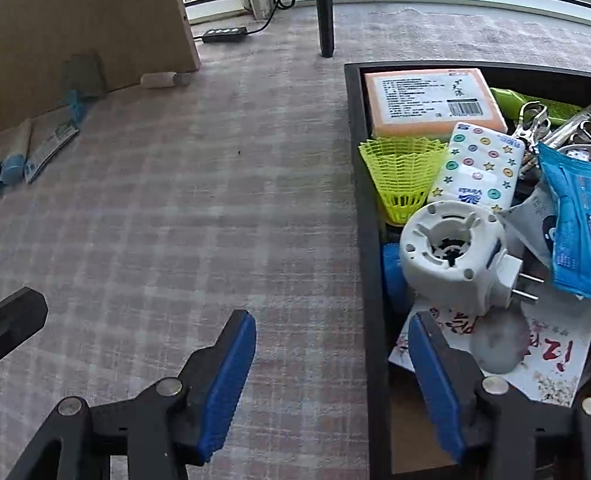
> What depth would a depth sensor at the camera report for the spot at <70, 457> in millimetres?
52 mm
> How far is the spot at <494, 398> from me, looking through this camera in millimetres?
67 mm
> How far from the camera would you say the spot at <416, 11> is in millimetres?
399 mm
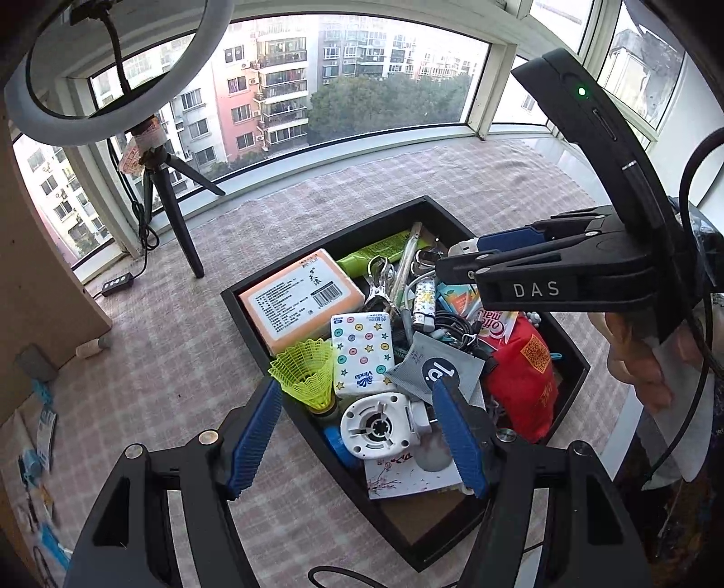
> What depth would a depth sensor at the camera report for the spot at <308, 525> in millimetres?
209 mm
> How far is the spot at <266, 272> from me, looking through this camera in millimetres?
295 mm
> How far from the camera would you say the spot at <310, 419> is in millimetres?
228 mm
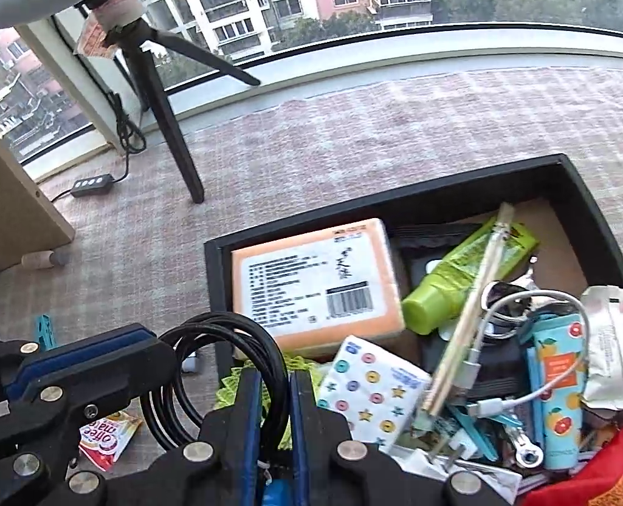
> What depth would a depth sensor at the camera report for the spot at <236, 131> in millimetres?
394 mm
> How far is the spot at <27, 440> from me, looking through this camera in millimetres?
64 mm
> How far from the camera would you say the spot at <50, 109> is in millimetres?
379 mm
